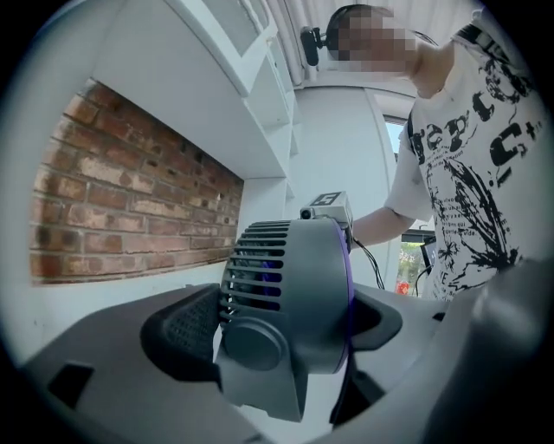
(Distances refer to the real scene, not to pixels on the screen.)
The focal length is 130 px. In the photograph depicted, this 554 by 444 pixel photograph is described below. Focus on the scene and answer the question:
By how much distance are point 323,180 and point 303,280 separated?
1036mm

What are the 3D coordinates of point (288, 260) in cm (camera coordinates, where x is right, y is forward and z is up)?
(0.7, 8.3, -2.6)

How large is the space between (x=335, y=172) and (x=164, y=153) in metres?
1.075

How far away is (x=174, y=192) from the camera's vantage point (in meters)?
0.398

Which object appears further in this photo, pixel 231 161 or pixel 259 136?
pixel 231 161

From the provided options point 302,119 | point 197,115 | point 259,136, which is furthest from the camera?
point 302,119

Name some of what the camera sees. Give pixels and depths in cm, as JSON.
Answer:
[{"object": "fan", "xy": [291, 317], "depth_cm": 6.7}]

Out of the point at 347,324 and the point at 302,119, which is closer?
the point at 347,324

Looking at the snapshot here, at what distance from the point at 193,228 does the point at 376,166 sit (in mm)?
1361

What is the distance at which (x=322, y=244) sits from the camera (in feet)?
0.286

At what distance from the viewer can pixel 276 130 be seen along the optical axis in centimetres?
65.1

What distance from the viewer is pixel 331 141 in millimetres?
1011

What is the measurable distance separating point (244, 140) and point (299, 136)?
0.788 metres

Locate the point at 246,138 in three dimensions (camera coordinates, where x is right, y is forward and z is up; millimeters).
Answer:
(-96, 359, 253)

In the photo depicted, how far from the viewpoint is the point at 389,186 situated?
0.874m

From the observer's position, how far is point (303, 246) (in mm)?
88

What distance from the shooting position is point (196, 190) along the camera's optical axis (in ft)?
1.631

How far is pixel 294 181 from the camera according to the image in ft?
3.063
